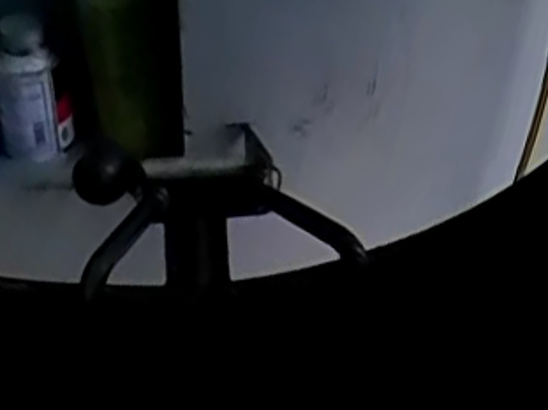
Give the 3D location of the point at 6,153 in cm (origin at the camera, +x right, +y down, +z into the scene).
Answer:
(-21.8, -4.2, 78.8)

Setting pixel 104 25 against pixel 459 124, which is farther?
pixel 459 124

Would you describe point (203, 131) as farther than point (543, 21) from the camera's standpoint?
Yes

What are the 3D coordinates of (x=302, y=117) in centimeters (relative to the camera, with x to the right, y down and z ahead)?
(2.1, -6.8, 75.8)

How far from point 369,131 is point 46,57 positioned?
26.0 centimetres

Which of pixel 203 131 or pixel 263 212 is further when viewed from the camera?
pixel 203 131

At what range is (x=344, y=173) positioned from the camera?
2.613ft

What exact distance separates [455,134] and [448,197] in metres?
0.082

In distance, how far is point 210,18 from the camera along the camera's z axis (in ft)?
2.230

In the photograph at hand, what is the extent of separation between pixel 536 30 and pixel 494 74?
0.199 ft

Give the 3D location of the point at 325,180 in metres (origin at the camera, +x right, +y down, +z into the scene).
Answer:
(0.042, -0.020, 0.806)

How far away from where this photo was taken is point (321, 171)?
79.6 cm

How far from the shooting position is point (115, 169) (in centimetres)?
67.2

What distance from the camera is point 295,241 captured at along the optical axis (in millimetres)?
582

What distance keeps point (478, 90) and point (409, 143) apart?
8.1cm

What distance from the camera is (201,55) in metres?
0.703

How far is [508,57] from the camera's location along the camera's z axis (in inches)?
28.43

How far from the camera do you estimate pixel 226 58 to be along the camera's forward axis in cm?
71.0

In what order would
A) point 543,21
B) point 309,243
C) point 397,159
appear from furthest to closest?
point 397,159 → point 543,21 → point 309,243

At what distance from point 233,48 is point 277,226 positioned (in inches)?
6.56

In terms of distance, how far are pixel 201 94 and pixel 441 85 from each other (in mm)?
182

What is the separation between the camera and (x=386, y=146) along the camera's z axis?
2.694 feet

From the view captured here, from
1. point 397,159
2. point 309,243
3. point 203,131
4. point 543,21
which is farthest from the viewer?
point 397,159
